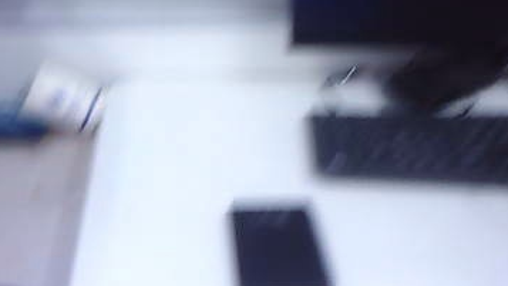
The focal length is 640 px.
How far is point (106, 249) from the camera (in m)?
0.58
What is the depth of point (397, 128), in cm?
74.2
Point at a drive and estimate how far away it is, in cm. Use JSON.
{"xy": [278, 248], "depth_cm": 57.6}
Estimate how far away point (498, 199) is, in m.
0.66
